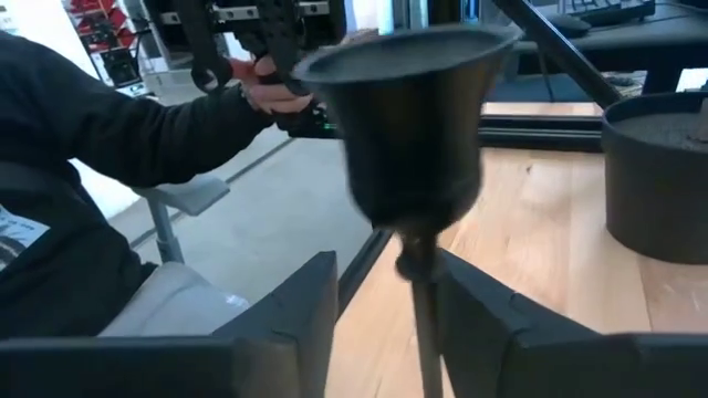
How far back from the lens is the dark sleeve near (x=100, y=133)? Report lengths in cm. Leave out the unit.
48

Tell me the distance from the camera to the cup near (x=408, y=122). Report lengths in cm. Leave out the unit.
6

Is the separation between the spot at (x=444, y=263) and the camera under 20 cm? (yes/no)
Yes

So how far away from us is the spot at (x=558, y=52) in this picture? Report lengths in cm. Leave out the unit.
40

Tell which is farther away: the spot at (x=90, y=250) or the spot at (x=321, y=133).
spot at (x=321, y=133)

